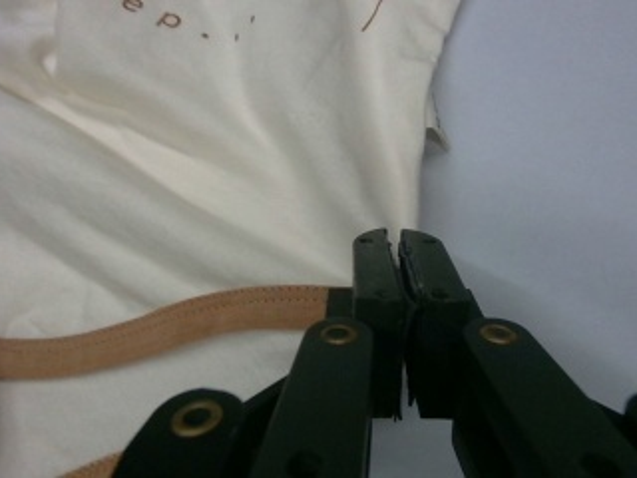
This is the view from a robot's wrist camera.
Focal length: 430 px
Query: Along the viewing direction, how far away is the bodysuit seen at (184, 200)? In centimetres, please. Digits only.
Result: 14.9
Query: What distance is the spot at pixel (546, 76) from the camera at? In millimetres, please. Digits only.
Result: 152
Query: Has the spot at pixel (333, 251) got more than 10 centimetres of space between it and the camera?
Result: yes
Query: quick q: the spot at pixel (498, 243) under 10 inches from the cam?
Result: yes
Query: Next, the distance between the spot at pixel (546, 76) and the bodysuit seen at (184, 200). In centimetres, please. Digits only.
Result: 13.7
